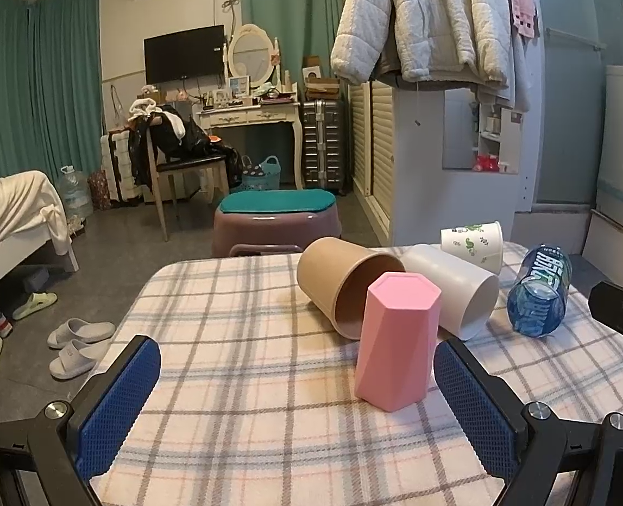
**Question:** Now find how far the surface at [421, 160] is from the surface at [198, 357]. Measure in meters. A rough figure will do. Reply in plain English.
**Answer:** I get 1.2 m.

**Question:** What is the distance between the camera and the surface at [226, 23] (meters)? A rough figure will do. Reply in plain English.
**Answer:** I'd estimate 2.2 m.

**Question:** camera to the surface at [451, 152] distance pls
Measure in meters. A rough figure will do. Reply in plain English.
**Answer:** Close to 1.3 m.

